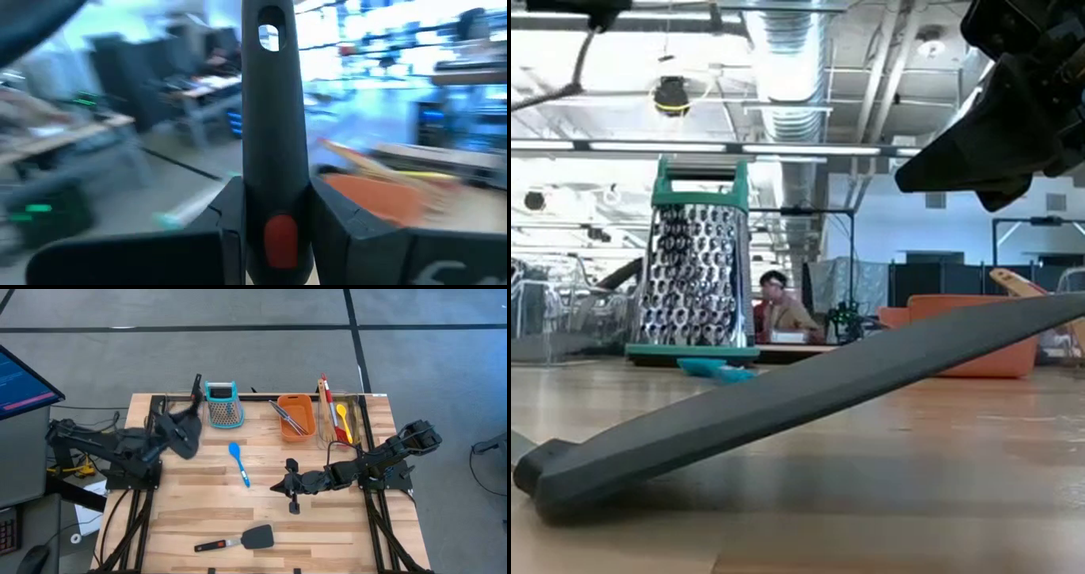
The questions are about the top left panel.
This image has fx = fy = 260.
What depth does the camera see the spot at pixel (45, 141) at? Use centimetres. 228.3 centimetres.
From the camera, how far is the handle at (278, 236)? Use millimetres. 89 millimetres.
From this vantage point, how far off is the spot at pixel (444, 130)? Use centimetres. 214.8 centimetres.
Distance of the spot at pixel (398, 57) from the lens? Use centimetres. 366.1 centimetres.
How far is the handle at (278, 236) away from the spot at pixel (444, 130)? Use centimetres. 260.9 centimetres.
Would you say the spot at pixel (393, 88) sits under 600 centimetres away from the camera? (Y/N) Y.
